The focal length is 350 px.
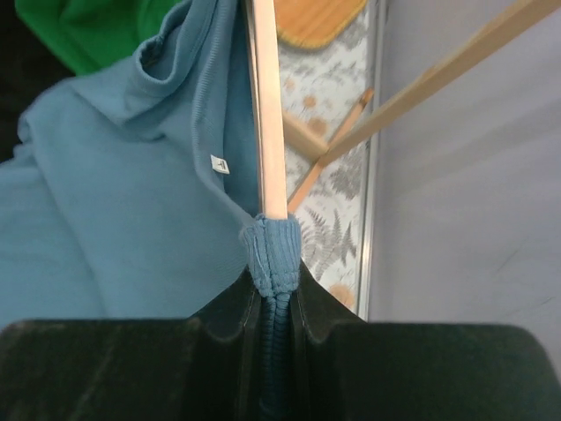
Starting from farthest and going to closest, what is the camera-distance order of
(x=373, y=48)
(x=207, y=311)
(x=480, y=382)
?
(x=373, y=48) > (x=207, y=311) > (x=480, y=382)

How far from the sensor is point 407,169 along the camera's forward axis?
46.5cm

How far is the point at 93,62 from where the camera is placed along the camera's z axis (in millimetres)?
381

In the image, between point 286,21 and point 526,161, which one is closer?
point 526,161

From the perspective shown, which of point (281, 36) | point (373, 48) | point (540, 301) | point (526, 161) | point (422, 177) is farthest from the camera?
point (373, 48)

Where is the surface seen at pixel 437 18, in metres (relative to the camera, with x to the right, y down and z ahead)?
(0.212, -0.257, 0.464)

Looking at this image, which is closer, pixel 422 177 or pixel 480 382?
pixel 480 382

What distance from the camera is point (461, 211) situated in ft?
1.169

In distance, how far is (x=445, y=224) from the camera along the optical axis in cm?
37.6

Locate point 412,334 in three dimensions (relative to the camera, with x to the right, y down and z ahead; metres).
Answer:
(0.013, 0.012, 0.034)

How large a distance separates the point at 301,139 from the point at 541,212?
27.3 cm

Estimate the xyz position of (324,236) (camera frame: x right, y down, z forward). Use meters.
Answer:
(0.058, 0.034, 0.464)

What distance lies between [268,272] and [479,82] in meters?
0.372

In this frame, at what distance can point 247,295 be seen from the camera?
0.095m

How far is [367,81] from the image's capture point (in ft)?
1.749

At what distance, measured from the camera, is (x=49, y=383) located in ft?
0.101

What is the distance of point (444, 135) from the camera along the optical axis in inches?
15.90

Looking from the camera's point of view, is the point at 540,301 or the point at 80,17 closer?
the point at 540,301

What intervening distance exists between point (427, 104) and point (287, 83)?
0.190 metres

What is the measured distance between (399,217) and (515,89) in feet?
0.652

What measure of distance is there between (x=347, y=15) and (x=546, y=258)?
43.2 cm

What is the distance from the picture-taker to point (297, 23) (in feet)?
1.637

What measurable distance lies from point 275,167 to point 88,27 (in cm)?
38.2
